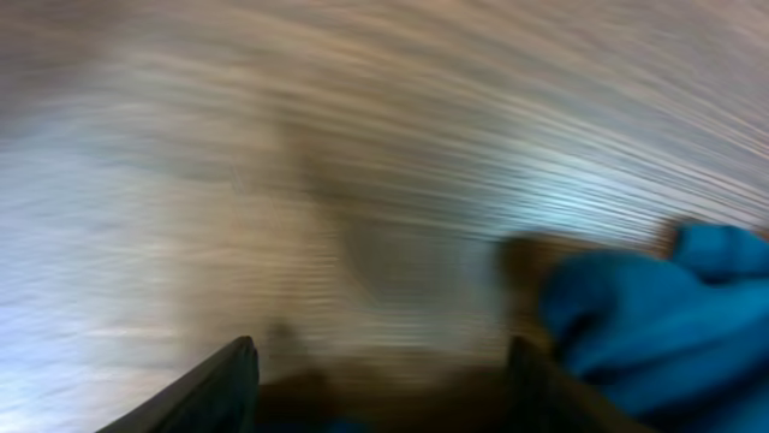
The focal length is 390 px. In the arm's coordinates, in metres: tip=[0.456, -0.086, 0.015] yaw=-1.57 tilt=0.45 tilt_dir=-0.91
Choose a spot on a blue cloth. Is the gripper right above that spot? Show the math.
Blue cloth: at (657, 322)
Spot straight below the gripper: (351, 312)
Error right in the picture ≈ 0.108 m
Error up in the picture ≈ -0.011 m
Picture right, in the arm's axes = (cos(yaw), sin(yaw)) = (cos(-1.57), sin(-1.57)) = (0.001, -1.000)
Picture up, in the arm's axes = (-sin(yaw), cos(yaw)) = (1.000, 0.001)
Move = error right × picture right + error up × picture up = 0.108 × (0.001, -1.000) + (-0.011) × (1.000, 0.001) = (-0.011, -0.108) m
Goal = tip + move = (0.456, -0.086) + (-0.011, -0.108) = (0.445, -0.194) m
Distance to move = √((-0.011)² + (-0.108)²) = 0.109 m
Lined up (within 0.02 m)? 0.109 ≥ 0.02, so no
